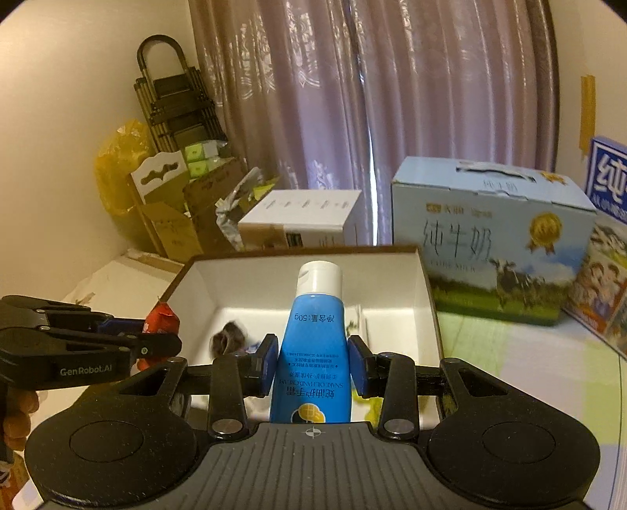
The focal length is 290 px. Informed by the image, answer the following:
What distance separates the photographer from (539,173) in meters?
0.310

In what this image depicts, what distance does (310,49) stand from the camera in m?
1.112

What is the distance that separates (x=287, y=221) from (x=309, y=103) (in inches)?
45.58

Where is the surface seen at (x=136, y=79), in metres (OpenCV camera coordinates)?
(-1.025, -1.114, 1.191)

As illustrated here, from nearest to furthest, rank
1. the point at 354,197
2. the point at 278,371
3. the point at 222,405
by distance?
the point at 222,405, the point at 278,371, the point at 354,197

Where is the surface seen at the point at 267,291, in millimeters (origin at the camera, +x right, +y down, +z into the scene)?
(-73, 31, 461)

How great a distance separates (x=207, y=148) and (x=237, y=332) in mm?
1138

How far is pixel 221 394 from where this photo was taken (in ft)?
0.233

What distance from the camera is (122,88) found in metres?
1.144

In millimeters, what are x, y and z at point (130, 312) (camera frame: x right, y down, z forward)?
(-741, 166, 1015)

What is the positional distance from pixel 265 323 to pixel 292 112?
1.305 m

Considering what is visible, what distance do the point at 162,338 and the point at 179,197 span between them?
122.4 cm

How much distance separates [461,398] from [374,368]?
0.129 feet

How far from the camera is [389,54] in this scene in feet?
3.215

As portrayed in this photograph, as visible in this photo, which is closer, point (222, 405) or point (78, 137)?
point (222, 405)

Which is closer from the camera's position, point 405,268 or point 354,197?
point 405,268

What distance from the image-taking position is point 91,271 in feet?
4.324

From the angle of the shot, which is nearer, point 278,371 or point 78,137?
point 278,371

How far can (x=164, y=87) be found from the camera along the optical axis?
1344 millimetres

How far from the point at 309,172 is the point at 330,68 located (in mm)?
595

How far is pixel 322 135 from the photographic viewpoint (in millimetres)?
1395

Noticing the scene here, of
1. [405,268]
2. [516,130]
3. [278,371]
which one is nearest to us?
[278,371]

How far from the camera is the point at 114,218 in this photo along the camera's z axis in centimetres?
136.9
